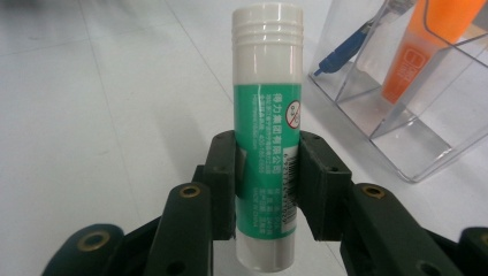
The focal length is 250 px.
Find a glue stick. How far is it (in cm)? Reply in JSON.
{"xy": [266, 22], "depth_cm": 7.4}
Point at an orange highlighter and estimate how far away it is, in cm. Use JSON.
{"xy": [448, 15], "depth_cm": 12.5}
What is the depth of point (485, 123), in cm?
12.4
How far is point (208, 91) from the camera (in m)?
0.214
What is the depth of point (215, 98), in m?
0.210
